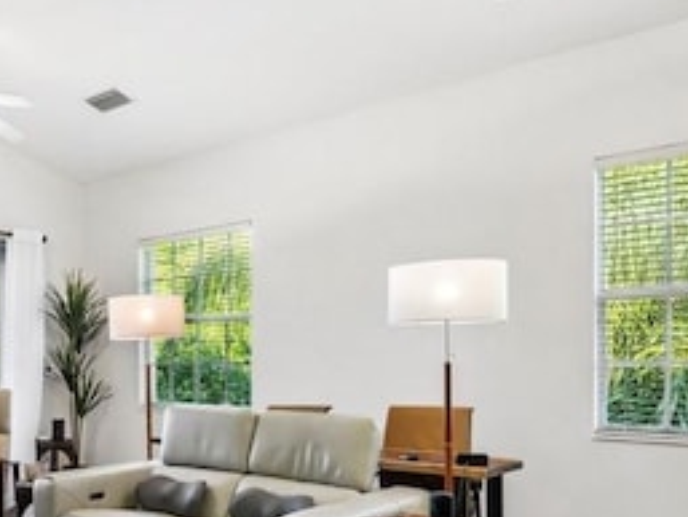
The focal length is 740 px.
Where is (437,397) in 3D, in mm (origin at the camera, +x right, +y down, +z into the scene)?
(514, 858, 4717)

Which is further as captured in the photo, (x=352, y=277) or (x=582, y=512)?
(x=352, y=277)

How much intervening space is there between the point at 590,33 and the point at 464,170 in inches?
34.8

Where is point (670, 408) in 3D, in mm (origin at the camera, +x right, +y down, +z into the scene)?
(1579, 803, 4304)

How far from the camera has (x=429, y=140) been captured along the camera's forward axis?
4.97 meters

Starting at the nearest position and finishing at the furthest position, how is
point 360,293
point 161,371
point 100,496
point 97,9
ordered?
point 100,496 < point 97,9 < point 360,293 < point 161,371

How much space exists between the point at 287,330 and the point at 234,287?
639mm

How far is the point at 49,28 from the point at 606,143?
313 cm

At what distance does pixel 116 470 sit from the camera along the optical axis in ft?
12.1

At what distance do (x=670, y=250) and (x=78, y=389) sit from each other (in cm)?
437

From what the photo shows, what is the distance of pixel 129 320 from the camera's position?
4.39 m

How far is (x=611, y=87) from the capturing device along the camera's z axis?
14.9 feet

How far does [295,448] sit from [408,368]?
53.4 inches

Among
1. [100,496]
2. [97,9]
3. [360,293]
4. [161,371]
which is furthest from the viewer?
[161,371]

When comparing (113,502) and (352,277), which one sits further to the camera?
(352,277)

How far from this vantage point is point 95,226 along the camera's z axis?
649 cm

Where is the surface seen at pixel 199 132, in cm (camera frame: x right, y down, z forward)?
(-110, -92, 560)

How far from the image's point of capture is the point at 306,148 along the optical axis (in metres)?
5.43

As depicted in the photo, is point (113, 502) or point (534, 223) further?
point (534, 223)

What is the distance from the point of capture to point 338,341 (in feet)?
16.7

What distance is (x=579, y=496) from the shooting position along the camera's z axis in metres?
4.34

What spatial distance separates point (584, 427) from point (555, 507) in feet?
1.55

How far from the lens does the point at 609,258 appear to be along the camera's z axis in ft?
14.8
